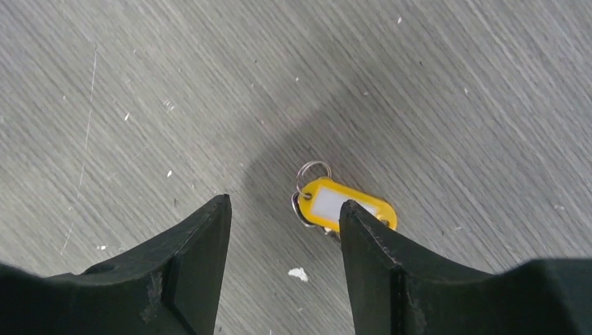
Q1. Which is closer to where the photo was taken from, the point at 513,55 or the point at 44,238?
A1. the point at 513,55

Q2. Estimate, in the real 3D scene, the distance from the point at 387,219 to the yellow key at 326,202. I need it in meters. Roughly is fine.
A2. roughly 0.03 m

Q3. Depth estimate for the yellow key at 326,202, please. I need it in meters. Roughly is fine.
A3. roughly 0.17 m

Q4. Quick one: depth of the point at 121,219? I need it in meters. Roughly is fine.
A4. roughly 0.18 m

